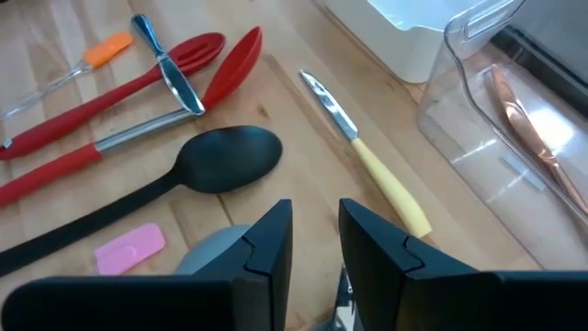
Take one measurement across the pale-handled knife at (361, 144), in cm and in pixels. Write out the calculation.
Actual size: about 19.7 cm
Edge pixels: (316, 79), (425, 235)
Size in the image = sqrt((425 - 316)^2 + (235 - 79)^2) = 190 px
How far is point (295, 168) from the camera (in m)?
0.29
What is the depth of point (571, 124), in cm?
29.8
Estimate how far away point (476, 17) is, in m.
0.24
